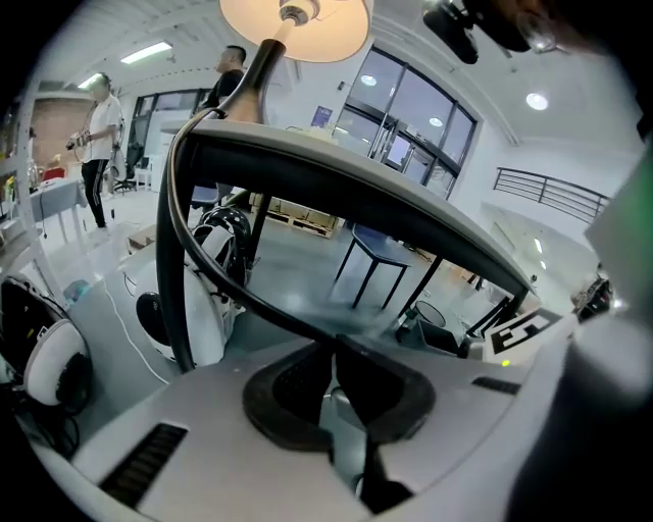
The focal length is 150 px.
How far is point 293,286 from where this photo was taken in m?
1.04

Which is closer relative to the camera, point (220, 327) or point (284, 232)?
point (220, 327)

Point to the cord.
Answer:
[235,285]

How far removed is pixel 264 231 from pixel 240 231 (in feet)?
3.11

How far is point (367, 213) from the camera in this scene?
17.3 centimetres

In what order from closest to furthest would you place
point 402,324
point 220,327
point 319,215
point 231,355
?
1. point 220,327
2. point 231,355
3. point 402,324
4. point 319,215

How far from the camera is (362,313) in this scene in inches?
41.97

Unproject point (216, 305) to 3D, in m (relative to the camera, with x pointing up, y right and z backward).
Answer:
(-0.146, -0.366, -0.423)

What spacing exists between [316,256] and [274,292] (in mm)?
719

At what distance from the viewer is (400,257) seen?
1092mm

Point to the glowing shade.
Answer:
(297, 24)

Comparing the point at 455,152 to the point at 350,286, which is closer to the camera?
the point at 350,286

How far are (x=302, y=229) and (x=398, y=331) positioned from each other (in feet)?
5.56

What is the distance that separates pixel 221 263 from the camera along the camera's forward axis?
1.633 feet

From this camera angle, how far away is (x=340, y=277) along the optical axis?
1.38 metres

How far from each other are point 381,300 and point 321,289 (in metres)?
0.55

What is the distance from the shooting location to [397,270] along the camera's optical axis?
2075 millimetres

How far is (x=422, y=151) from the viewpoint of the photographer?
9.854 feet

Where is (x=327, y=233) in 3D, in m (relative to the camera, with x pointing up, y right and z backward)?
(0.379, -0.042, -2.175)
